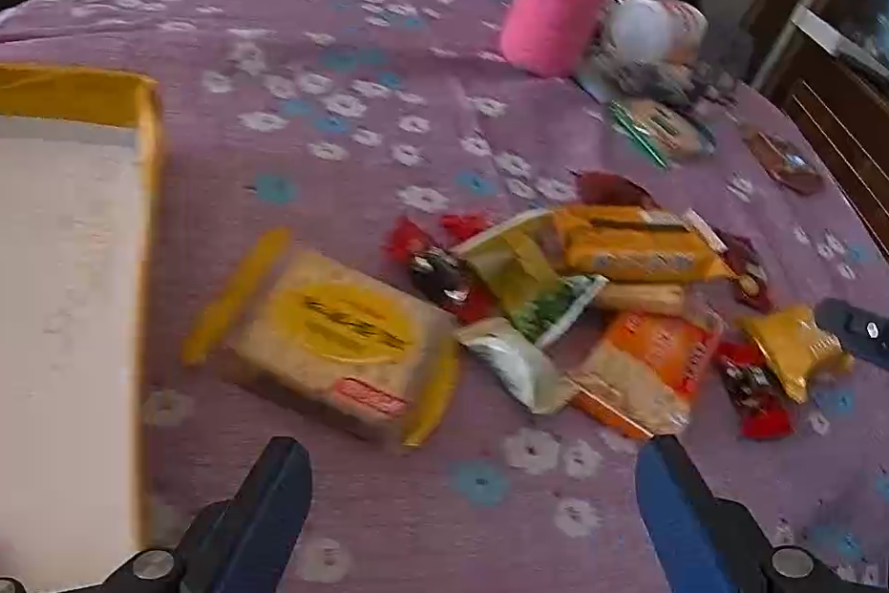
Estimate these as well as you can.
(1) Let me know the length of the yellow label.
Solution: 0.059 meters
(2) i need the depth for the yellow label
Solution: 0.237 meters
